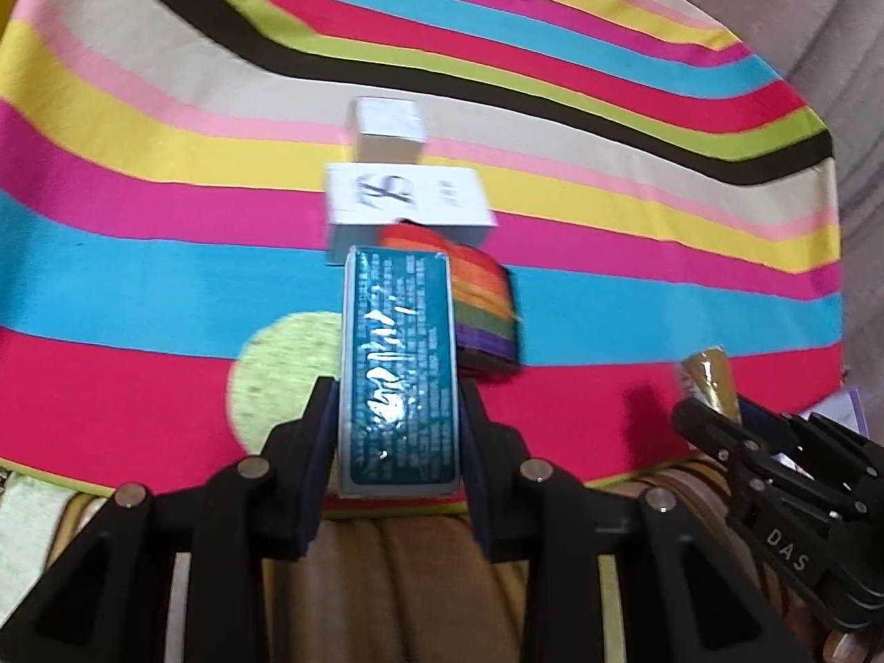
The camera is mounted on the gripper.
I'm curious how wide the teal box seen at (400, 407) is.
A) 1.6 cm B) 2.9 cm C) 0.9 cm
B
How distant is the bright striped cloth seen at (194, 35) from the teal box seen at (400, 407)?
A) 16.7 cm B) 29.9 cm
B
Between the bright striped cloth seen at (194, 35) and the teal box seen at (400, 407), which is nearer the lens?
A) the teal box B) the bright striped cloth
A
